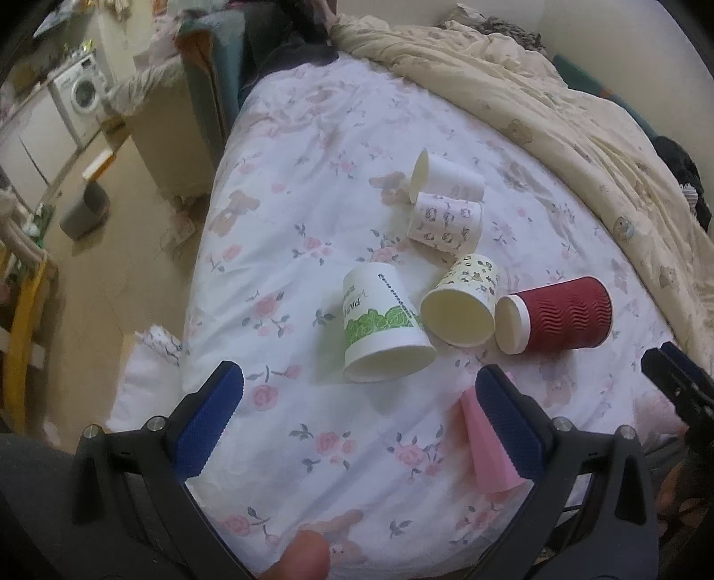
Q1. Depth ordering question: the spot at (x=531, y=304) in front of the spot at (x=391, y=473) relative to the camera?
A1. no

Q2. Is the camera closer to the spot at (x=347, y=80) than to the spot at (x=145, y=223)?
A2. yes

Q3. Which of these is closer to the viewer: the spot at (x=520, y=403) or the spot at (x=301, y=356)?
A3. the spot at (x=520, y=403)

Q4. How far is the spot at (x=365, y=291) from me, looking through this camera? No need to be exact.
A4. 21cm

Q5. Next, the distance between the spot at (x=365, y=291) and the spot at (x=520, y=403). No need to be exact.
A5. 15cm

